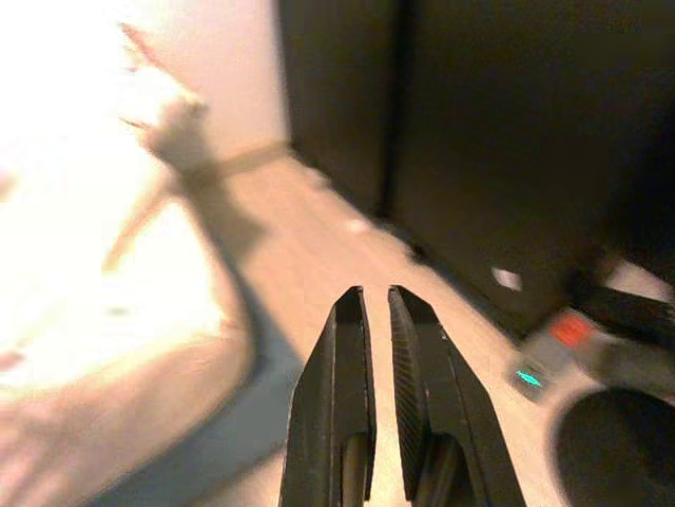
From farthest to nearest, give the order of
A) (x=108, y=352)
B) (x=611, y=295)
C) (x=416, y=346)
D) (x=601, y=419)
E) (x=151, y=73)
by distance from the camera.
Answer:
1. (x=611, y=295)
2. (x=601, y=419)
3. (x=151, y=73)
4. (x=108, y=352)
5. (x=416, y=346)

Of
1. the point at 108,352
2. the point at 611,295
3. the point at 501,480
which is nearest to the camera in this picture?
the point at 501,480

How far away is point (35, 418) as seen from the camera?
1.201 ft

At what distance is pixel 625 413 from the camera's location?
805 millimetres

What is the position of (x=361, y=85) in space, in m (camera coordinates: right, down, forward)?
(0.058, -0.352, 0.936)

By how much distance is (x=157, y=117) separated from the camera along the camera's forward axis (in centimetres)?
62.6

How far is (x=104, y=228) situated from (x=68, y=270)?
0.209 ft

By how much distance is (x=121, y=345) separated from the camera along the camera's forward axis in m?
0.394

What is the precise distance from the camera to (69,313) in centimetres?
39.7

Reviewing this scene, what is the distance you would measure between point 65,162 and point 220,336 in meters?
0.269

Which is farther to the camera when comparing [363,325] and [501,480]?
[363,325]

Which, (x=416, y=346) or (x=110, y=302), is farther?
(x=110, y=302)

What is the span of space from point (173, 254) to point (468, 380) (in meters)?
0.449

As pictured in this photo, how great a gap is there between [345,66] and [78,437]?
0.843 meters

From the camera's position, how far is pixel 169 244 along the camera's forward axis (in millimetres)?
487

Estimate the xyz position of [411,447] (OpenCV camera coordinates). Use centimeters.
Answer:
(1.4, 3.5, 7.6)

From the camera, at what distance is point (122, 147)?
52.2 cm

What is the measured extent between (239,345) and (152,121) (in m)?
0.354

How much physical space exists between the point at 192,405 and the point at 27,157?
1.114 ft

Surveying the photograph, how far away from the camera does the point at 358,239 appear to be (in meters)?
1.161

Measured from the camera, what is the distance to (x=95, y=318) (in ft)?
1.314

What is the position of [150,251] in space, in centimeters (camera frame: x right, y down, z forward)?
(-20.3, 0.5, 47.3)

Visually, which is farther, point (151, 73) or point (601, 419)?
point (601, 419)
